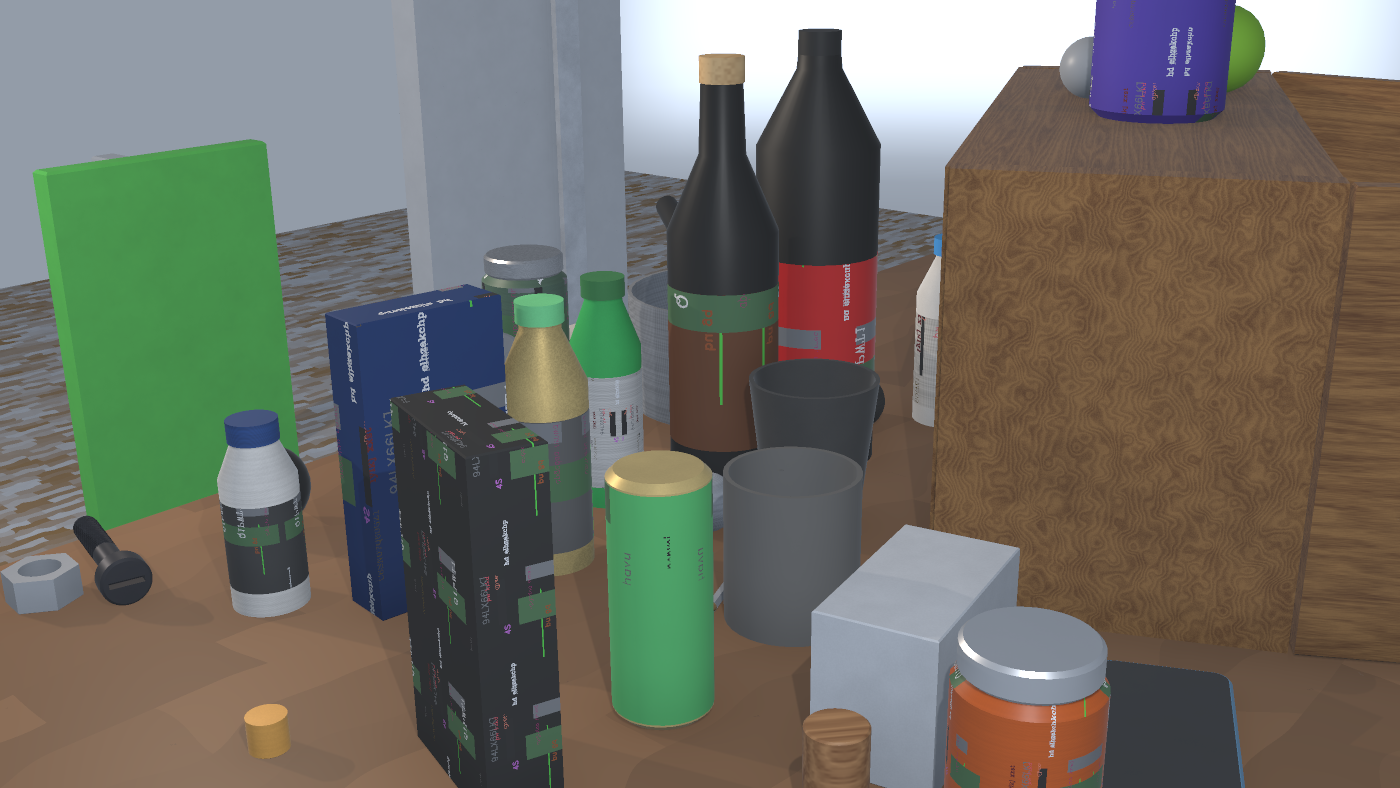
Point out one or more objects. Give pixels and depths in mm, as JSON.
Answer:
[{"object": "cap", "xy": [267, 731], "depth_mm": 711}, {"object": "box", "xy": [479, 589], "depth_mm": 621}]

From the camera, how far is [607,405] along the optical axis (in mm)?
982

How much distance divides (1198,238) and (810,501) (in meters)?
0.243

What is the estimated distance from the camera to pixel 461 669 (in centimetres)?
65.3

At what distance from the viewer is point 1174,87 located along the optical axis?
90.4 centimetres

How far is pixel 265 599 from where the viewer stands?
2.803ft

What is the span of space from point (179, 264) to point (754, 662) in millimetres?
1553

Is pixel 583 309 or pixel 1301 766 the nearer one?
pixel 1301 766

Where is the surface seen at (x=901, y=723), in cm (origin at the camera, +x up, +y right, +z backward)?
(-15.2, 9.3, -67.1)

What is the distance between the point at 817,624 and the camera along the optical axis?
678 mm

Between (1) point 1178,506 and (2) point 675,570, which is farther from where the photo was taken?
(1) point 1178,506

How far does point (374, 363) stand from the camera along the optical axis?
0.806 meters

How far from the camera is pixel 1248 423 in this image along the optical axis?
2.528 feet

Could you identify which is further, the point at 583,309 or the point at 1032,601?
the point at 583,309

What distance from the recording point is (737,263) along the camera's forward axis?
0.954 metres

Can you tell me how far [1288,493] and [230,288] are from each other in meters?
1.738

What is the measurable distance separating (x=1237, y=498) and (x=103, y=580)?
64.8 centimetres

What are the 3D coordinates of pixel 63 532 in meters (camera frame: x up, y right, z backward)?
(-0.295, -1.356, -3.106)
